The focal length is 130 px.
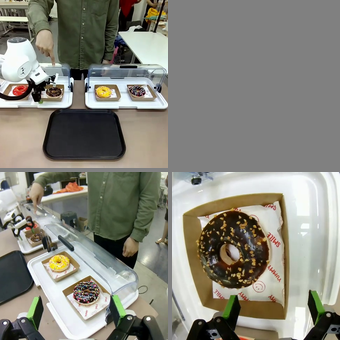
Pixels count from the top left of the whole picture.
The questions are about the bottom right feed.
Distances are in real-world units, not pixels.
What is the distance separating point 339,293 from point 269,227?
134 millimetres

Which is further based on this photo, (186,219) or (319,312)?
(186,219)

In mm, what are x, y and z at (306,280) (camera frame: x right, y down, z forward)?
(65, 31, 151)

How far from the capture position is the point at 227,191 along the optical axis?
150 millimetres

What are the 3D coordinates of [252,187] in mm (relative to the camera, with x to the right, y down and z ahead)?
(-5, -83, 140)

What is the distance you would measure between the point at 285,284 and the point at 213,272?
0.087 m

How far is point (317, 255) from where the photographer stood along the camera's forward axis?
13.9 cm

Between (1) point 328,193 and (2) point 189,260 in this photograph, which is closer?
(1) point 328,193

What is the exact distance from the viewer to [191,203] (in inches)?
6.78

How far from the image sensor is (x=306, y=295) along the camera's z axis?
0.157 meters

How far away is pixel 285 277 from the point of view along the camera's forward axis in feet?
0.483

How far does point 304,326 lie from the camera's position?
6.75 inches

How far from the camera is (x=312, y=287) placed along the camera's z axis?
151mm

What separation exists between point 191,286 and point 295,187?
238mm

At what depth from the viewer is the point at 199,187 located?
15.0cm

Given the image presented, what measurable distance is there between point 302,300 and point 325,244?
8.4 cm

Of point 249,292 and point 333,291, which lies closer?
point 333,291
